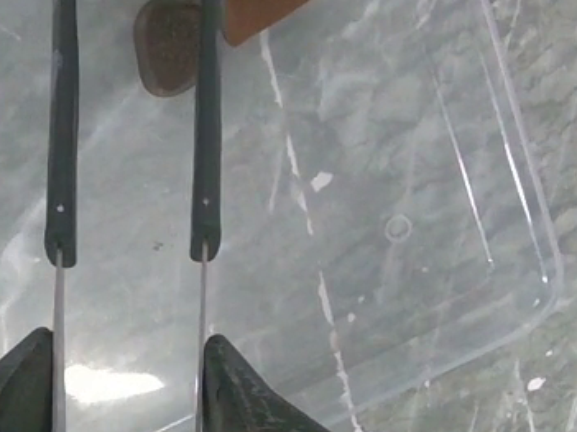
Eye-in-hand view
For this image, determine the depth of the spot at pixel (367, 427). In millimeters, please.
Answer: About 319 mm from the camera.
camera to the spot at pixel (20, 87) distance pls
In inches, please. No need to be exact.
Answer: About 10 in.
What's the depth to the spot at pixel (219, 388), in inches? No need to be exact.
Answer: 4 in.
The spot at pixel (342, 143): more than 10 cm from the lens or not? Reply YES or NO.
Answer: YES.
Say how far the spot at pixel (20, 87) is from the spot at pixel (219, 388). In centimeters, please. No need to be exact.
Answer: Somewhere around 17 cm.
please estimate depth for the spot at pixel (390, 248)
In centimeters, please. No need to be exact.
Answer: The camera is 30 cm from the spot at pixel (390, 248).
